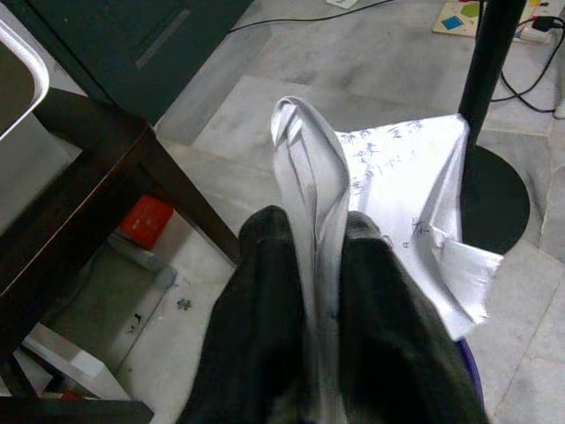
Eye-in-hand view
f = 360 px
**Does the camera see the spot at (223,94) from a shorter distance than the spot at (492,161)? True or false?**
false

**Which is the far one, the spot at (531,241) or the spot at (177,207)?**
the spot at (531,241)

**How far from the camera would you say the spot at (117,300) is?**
around 80.4 cm

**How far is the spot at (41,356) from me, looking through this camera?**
around 62.7 cm

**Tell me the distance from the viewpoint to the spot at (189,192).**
around 52.4 cm

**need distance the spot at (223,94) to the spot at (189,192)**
around 58.1 cm

